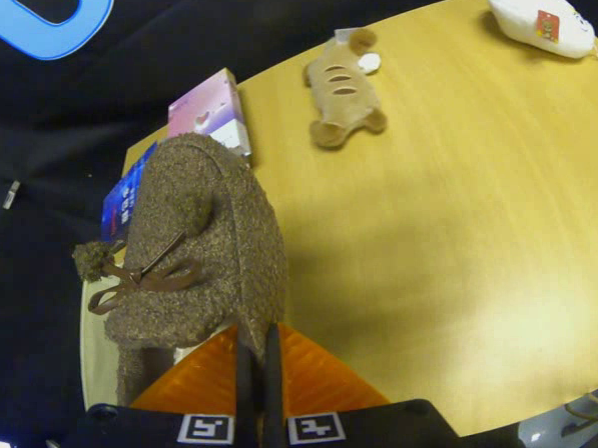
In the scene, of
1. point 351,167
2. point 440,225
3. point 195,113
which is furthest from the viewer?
point 195,113

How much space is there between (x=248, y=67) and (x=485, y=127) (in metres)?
0.564

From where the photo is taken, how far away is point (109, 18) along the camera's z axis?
48.4 centimetres

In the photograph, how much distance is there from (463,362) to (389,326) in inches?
4.22

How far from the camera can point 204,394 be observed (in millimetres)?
87

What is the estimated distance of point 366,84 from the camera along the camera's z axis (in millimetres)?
451

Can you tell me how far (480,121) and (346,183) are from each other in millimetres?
225

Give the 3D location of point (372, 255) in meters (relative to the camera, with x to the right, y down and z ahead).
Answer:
(0.094, 0.047, 0.414)

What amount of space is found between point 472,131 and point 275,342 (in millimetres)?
418

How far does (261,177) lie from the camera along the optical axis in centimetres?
55.4

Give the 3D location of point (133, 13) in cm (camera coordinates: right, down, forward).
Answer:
(-33.8, -50.8, 48.9)

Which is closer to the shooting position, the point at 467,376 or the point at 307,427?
the point at 307,427

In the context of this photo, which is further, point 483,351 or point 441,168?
point 441,168

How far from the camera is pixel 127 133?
2.833 feet

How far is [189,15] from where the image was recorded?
1.740ft

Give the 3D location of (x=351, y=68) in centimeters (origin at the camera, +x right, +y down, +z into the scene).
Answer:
(9.1, -28.5, 47.2)

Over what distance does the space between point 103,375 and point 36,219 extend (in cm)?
81.0

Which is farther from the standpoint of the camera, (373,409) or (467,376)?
(467,376)

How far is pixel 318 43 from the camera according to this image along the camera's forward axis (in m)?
0.648

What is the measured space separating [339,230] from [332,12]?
54.0 cm

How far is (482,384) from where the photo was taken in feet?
0.931

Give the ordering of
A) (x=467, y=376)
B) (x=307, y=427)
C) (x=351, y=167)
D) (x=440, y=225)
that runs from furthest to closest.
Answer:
(x=351, y=167) → (x=440, y=225) → (x=467, y=376) → (x=307, y=427)

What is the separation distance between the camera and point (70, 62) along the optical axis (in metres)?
0.566
